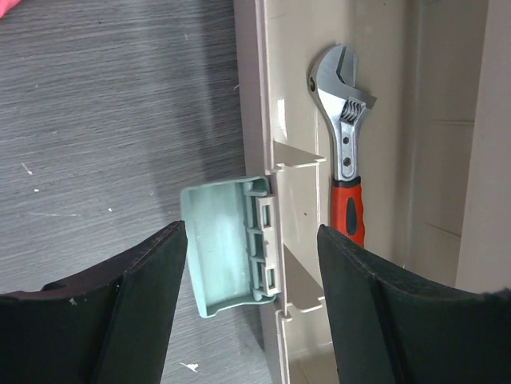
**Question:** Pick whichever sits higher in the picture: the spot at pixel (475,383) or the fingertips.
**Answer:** In the picture, the fingertips appear higher than the spot at pixel (475,383).

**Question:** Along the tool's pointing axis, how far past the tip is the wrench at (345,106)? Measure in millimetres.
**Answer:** Around 159 millimetres forward.

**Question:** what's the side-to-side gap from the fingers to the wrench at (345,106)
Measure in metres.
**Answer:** 0.082 metres right, roughly.

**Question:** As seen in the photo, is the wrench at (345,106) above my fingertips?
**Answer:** Yes.

